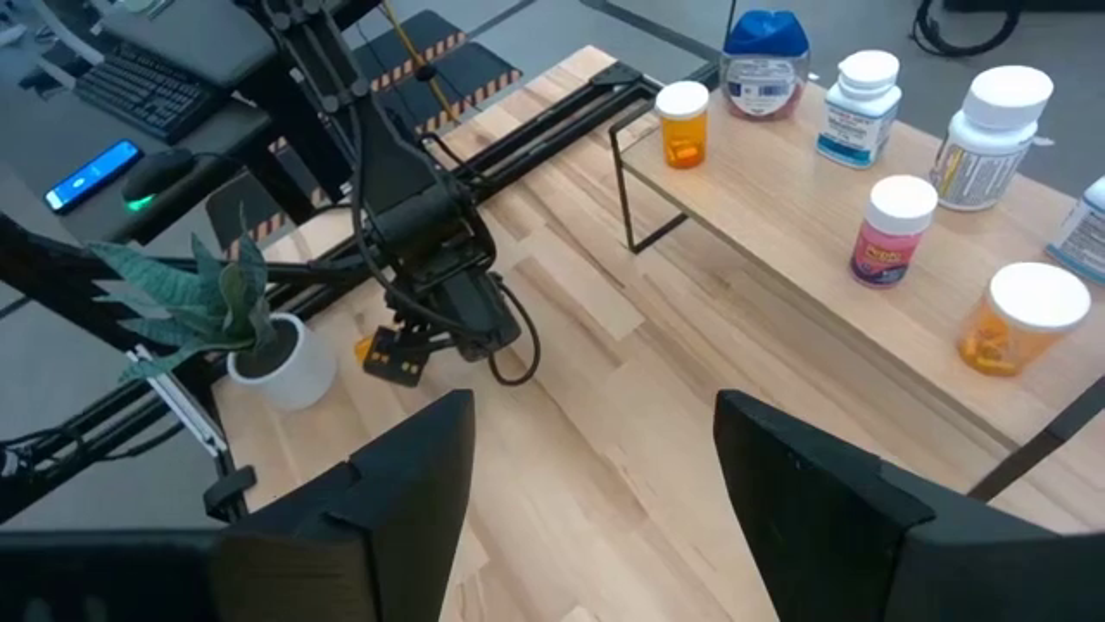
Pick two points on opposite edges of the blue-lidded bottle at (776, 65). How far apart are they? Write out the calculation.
True size ≈ 7.5 cm
Opposite edges: (720, 65), (808, 65)
Apparent size = 808 - 720 = 88 px
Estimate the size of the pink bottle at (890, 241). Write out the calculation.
True size ≈ 8.1 cm
Opposite edges: (877, 287), (909, 177)
Apparent size = sqrt((909 - 877)^2 + (287 - 177)^2) = 115 px
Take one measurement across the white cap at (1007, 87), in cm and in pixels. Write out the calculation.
True size ≈ 4.1 cm
Opposite edges: (1007, 66), (1007, 128)
Apparent size = 128 - 66 = 62 px
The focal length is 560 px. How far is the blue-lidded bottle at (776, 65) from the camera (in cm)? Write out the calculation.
Depth = focal length * true size / apparent size = 560 * 7.5 / 88 = 47.7 cm
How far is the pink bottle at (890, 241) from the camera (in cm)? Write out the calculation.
Depth = focal length * true size / apparent size = 560 * 8.1 / 115 = 39.4 cm
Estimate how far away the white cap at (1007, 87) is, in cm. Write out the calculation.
Depth = focal length * true size / apparent size = 560 * 4.1 / 62 = 37.0 cm
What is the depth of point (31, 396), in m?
1.997
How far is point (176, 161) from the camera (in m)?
0.907
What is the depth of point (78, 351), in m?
2.080
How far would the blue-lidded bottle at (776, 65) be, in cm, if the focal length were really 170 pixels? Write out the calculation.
Depth = focal length * true size / apparent size = 170 * 7.5 / 88 = 14.5 cm
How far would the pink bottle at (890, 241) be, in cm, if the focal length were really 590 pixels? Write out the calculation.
Depth = focal length * true size / apparent size = 590 * 8.1 / 115 = 41.6 cm
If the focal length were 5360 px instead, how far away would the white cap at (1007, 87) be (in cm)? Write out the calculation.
Depth = focal length * true size / apparent size = 5360 * 4.1 / 62 = 354.5 cm
